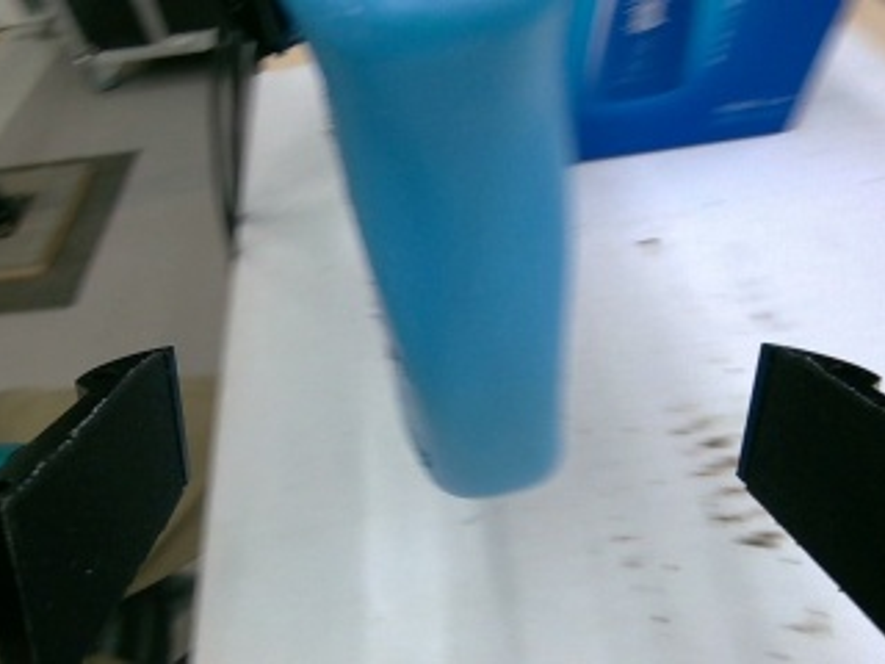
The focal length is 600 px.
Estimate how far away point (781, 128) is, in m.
0.411
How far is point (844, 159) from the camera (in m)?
0.390
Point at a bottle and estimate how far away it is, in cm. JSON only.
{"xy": [443, 67], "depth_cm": 7.5}
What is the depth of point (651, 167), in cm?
40.8
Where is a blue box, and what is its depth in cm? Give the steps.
Location: (690, 67)
Endpoints: (568, 80), (806, 80)
Size in the image = 806 - 568 = 238 px
Actual size: about 15.6 cm
Depth = focal length * actual size / size in the image = 600 * 15.6 / 238 = 39.3 cm
